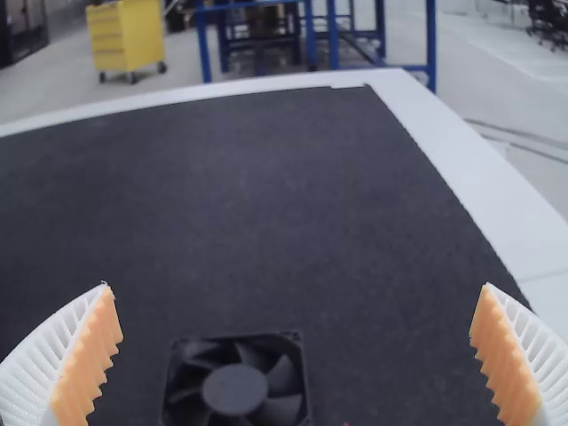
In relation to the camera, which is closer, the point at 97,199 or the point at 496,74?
the point at 97,199

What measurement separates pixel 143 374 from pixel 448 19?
7025mm

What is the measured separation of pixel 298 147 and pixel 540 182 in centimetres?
203.2

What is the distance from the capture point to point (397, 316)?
38.1 cm

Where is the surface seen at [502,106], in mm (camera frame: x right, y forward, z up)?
(1584, 3246, 874)

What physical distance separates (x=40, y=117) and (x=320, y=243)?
930 mm

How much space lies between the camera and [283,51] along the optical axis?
437.7 centimetres

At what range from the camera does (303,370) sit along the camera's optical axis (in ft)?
0.982

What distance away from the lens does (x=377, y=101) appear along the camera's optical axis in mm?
873

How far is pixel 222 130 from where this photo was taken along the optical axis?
788 millimetres

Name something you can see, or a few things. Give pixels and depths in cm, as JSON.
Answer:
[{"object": "fan", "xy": [235, 387], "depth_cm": 29.2}]

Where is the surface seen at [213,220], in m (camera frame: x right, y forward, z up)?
(-0.085, 0.535, 0.003)

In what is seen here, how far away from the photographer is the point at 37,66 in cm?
552.5

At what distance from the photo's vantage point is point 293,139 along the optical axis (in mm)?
725

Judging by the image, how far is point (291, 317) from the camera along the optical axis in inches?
15.41

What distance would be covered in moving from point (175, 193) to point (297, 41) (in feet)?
12.807

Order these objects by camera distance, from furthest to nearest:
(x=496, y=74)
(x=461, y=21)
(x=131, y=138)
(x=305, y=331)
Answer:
1. (x=461, y=21)
2. (x=496, y=74)
3. (x=131, y=138)
4. (x=305, y=331)

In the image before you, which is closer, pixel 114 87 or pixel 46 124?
pixel 46 124
